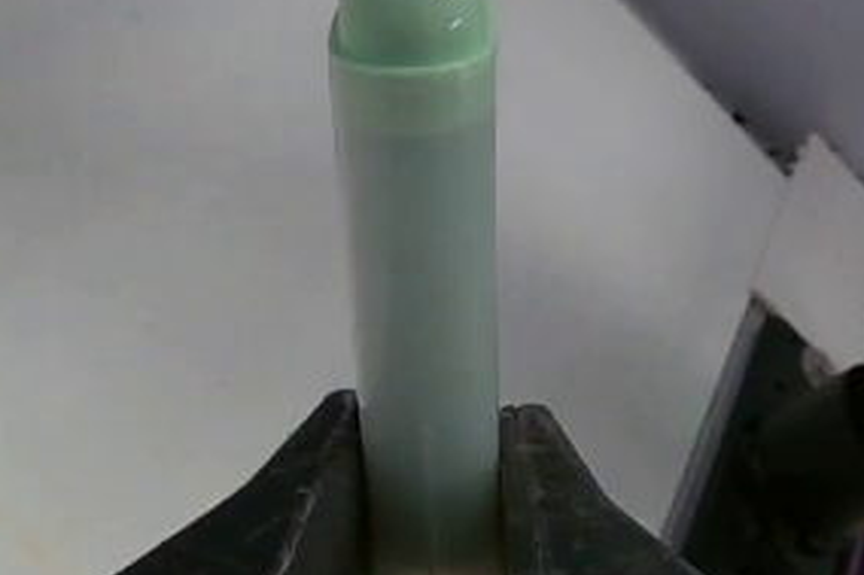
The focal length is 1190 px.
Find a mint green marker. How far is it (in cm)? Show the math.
Pixel: (412, 44)
Endpoints: (346, 200), (495, 198)
Size in pixels = sqrt((495 - 346)**2 + (200 - 198)**2) = 149 px
True size ~ 1.4 cm
Depth = focal length * true size / size in pixels = 1190 * 1.4 / 149 = 11.2 cm
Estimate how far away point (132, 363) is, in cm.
35.7
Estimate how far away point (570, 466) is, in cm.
11.5
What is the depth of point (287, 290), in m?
0.41
